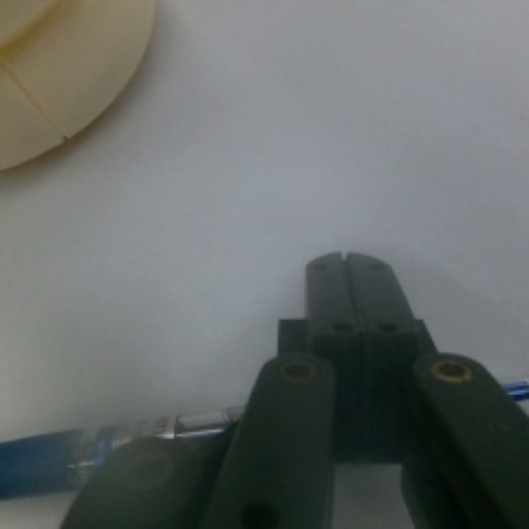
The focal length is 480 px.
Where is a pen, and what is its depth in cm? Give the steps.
Position in the image: (47, 463)
Edges: (35, 438), (44, 492)
Span in the image = √((44 - 35)² + (492 - 438)²) = 55 px
Physical span ≈ 1.1 cm
Depth = focal length · physical span / span in the image = 480 · 1.1 / 55 = 9.6 cm
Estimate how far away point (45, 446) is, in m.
0.096
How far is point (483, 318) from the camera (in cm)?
11.2
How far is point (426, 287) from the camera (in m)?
0.115
